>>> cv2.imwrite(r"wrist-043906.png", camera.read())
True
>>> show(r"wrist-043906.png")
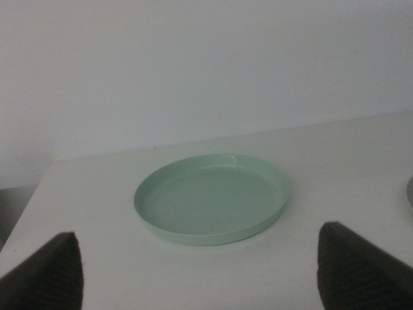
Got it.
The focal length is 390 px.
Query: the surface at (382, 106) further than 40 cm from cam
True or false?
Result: True.
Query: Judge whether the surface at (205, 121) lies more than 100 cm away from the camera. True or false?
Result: False.
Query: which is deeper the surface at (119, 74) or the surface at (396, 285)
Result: surface at (119, 74)
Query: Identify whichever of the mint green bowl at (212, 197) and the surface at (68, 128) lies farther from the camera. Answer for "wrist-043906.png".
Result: surface at (68, 128)
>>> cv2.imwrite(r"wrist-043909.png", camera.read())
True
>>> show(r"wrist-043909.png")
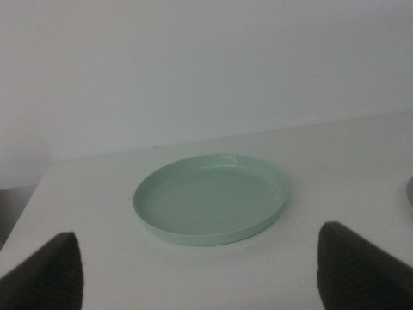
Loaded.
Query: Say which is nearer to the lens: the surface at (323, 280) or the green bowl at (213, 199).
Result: surface at (323, 280)
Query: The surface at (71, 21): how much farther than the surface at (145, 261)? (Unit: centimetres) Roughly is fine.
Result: 16
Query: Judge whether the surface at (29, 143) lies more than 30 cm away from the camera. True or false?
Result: True.
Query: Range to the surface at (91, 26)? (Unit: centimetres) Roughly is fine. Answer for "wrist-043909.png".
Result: 54
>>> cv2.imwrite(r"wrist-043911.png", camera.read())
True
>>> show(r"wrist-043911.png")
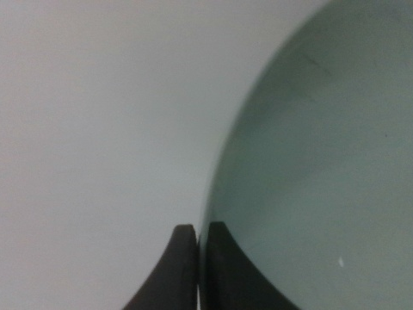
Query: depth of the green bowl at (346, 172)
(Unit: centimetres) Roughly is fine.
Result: 14
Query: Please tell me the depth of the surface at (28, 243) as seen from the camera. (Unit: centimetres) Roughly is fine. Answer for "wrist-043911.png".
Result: 21
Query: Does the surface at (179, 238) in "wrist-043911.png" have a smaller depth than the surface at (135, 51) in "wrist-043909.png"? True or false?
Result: True.
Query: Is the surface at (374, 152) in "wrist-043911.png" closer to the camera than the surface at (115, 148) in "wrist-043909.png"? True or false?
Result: True.
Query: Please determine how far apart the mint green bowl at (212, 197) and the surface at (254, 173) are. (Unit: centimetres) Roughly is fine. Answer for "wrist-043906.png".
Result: 7
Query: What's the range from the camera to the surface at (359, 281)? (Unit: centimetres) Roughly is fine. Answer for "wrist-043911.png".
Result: 14
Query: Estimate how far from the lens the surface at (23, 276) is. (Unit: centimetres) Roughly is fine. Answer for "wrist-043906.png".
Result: 9
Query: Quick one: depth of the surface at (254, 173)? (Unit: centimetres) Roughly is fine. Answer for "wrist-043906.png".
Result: 51
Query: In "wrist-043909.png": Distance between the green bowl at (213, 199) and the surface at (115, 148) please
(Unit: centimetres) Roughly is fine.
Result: 23
